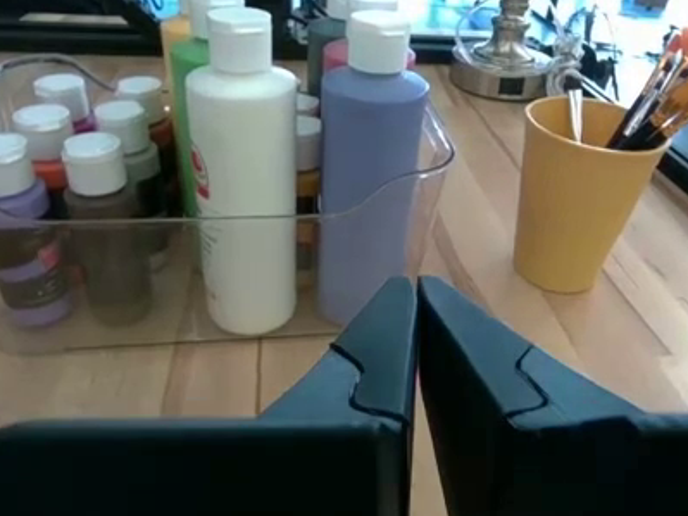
- breadth of the white bottle @ (240, 90): 4.5 cm.
- longest extent of the white bottle @ (240, 90): 16.2 cm.
- closer to viewer the matte yellow-orange cup @ (585, 180) vs the lilac bottle @ (373, 94): The lilac bottle.
- the white bottle @ (240, 90) depth: 22.9 cm.
